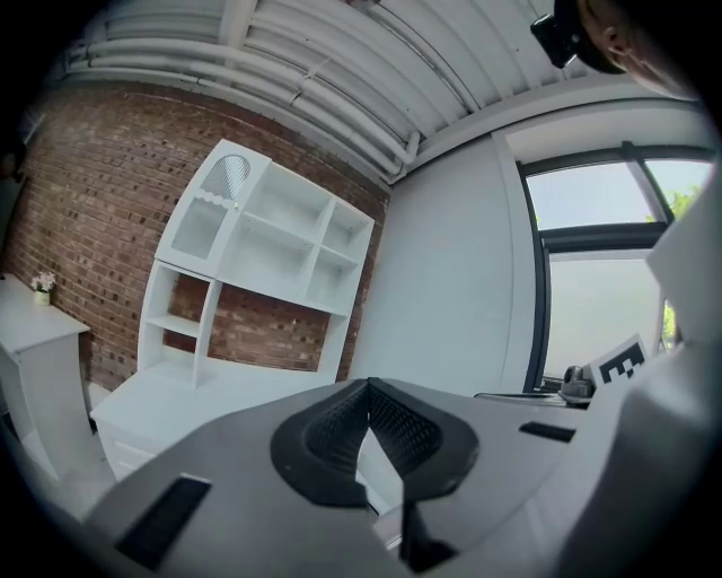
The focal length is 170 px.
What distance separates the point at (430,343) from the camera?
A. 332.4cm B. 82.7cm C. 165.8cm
B.
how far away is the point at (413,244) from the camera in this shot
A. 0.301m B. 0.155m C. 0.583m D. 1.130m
D.
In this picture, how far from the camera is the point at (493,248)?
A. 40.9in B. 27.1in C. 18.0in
B.
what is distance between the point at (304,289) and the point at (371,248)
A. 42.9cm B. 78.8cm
B.
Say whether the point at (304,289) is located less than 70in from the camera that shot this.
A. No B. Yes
B.
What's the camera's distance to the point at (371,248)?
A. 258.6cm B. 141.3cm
B.
